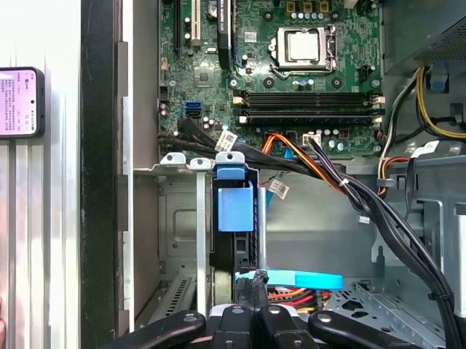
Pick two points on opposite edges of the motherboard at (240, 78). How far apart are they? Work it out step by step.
Physical span: about 24.6 cm
Endpoints: (160, 78), (381, 78)
Apparent span = 381 - 160 = 221 px
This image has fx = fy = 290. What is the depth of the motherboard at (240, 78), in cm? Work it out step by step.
Distance = focal length * physical span / apparent span = 290 * 24.6 / 221 = 32.3 cm
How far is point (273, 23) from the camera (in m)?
0.319
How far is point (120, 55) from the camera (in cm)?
16.2
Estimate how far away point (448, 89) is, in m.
0.331
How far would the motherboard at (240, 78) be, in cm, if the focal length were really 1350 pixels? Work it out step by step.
Distance = focal length * physical span / apparent span = 1350 * 24.6 / 221 = 150.3 cm
